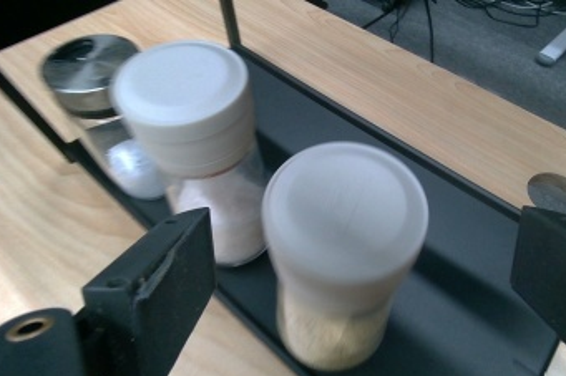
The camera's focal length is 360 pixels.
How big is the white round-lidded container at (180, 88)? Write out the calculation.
Real span ≈ 6.1 cm
Edges: (172, 42), (194, 176)
Span in the image = √((194 − 172)² + (176 − 42)²) = 136 px
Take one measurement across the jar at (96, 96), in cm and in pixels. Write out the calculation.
Real span ≈ 9.6 cm
Edges: (84, 37), (113, 181)
Span in the image = √((113 − 84)² + (181 − 37)²) = 147 px
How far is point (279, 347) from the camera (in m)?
0.22
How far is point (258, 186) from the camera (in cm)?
20.5
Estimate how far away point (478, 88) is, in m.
0.38
